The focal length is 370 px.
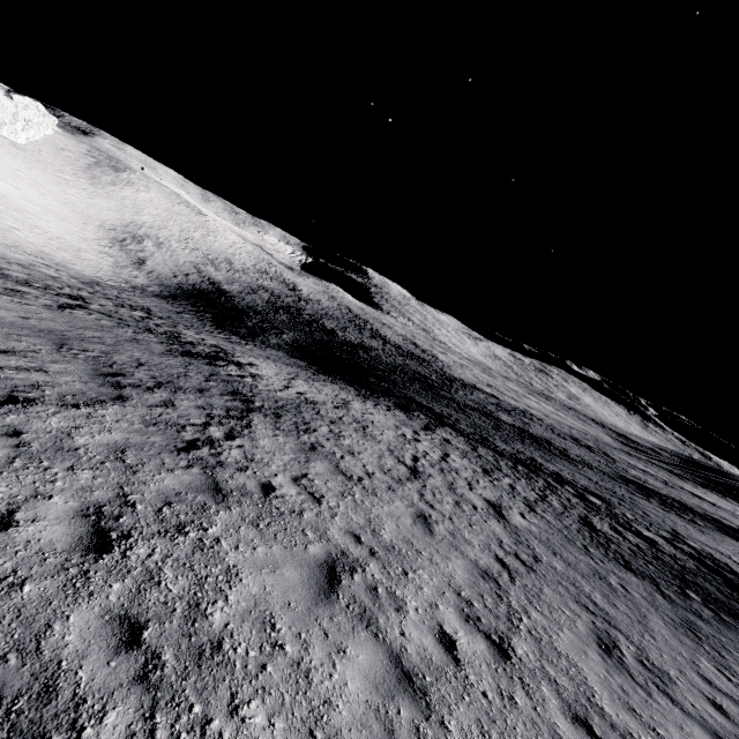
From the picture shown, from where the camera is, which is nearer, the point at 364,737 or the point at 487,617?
the point at 364,737

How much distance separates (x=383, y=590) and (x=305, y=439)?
639cm

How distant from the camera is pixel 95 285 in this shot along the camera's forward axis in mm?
41469

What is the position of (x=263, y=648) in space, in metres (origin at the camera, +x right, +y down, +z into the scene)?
(-1.13, 2.99, 3.96)

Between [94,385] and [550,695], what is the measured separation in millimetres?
10694

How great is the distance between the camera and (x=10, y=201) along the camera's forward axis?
50.9m

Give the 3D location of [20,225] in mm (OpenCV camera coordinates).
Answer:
(-44843, -18456, 47438)

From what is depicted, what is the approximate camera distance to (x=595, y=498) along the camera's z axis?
72.0 feet

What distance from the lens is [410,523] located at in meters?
8.78

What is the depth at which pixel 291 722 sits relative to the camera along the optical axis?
3371mm

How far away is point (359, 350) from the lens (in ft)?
222

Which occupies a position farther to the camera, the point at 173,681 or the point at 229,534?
the point at 229,534

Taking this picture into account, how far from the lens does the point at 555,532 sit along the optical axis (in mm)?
13109

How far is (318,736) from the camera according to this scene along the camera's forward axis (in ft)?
11.0

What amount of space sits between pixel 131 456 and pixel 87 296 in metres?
26.2

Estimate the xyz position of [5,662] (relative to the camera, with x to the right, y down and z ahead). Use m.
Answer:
(-2.83, 2.27, 2.87)

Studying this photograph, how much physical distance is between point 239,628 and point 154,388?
8223 millimetres

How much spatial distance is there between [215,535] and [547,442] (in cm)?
4129

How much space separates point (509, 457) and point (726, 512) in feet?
108

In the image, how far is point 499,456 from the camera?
24016mm

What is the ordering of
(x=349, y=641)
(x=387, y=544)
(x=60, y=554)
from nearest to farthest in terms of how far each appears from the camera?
1. (x=60, y=554)
2. (x=349, y=641)
3. (x=387, y=544)

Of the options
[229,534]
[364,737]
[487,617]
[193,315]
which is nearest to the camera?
[364,737]

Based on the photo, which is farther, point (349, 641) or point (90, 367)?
point (90, 367)
